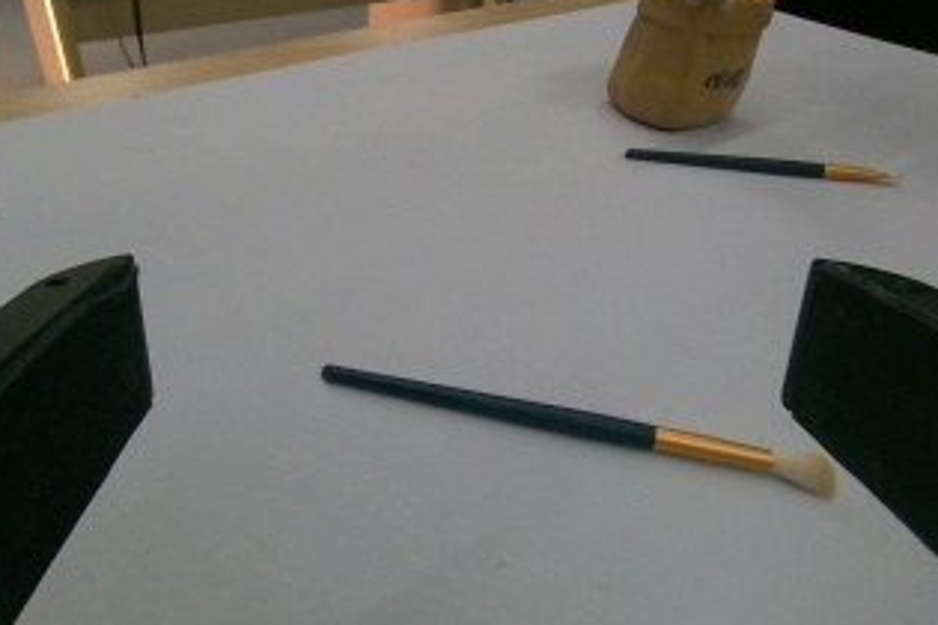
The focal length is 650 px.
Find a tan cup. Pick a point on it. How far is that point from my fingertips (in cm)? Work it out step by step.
Where the fingertips would meet: pixel (456, 278), depth: about 11.2 cm
Tan cup: pixel (686, 52), depth: about 36.9 cm
Ahead = object depth - fingertip depth = 36.9 - 11.2 = 25.7 cm
Right of the fingertips: about 15.5 cm
Down from the fingertips: about -12.6 cm
Distance = sqrt(ahead^2 + right^2 + down^2) = sqrt(25.7^2 + 15.5^2 + (-12.6)^2) = 32.5 cm
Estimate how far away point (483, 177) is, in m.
0.338
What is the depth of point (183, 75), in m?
0.468
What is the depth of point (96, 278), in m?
0.082
